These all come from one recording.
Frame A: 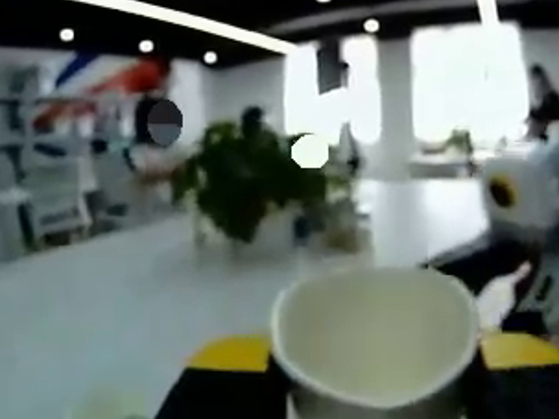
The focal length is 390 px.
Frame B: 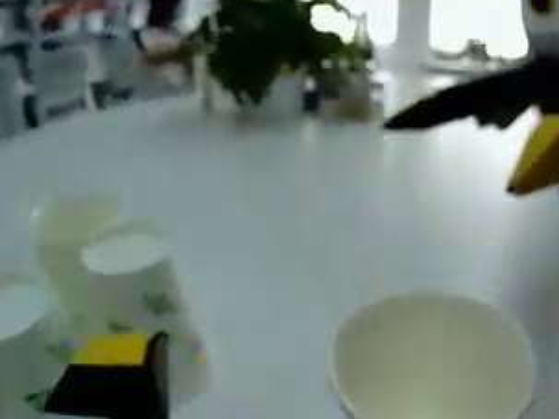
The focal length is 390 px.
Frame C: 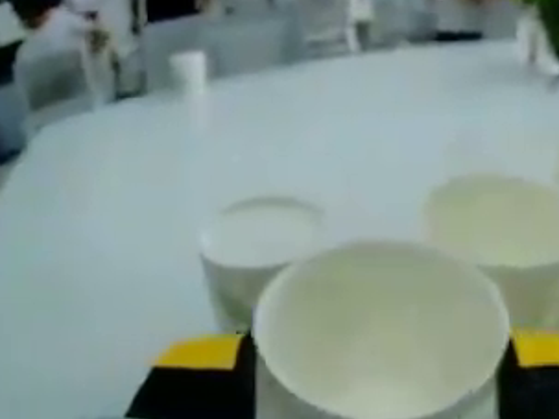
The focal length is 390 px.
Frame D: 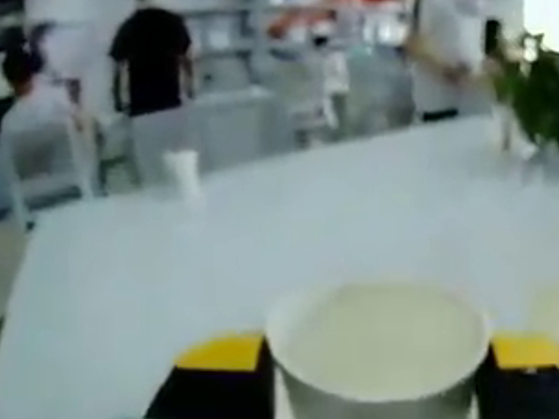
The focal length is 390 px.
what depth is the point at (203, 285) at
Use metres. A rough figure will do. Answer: 0.5
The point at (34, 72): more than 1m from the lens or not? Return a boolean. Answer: True
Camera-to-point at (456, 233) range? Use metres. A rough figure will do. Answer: 0.5
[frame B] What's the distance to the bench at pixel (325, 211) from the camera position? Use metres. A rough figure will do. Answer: 0.4
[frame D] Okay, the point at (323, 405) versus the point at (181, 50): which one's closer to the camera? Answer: point at (323, 405)
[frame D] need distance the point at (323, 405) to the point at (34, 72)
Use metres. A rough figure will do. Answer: 3.0
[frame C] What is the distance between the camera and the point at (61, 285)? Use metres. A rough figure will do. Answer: 0.3
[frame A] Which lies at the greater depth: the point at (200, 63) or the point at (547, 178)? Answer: point at (200, 63)
